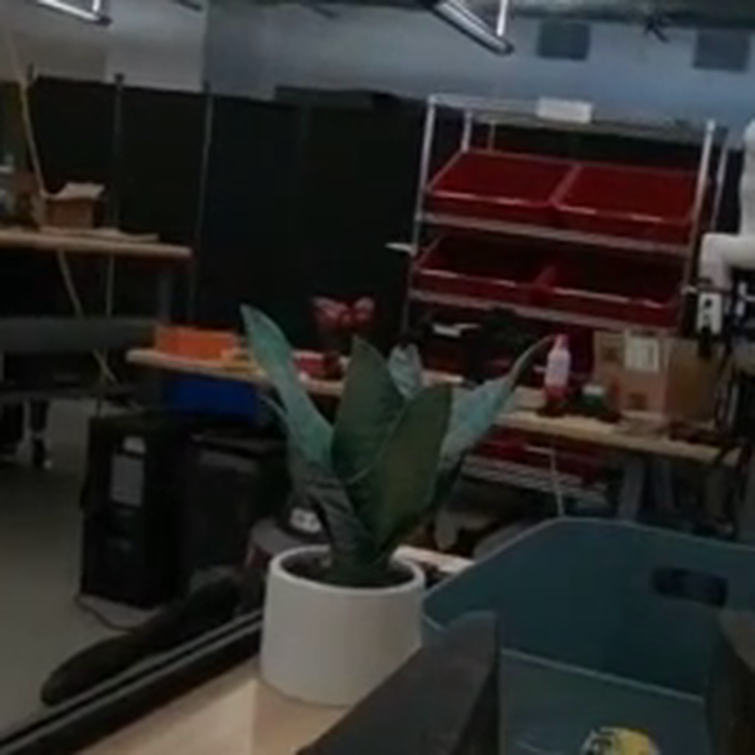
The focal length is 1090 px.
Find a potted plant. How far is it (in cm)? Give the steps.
Position in the image: (375, 459)
Endpoints: (336, 702), (385, 358)
Size in the image = sqrt((385 - 336)^2 + (702 - 358)^2) = 347 px
Real size ≈ 21.3 cm
Depth = focal length * real size / size in the image = 1090 * 21.3 / 347 = 66.9 cm
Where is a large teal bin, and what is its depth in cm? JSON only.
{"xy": [606, 592], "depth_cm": 69.7}
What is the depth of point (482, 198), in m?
4.344
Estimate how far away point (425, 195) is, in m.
4.334
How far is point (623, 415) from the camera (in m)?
2.965
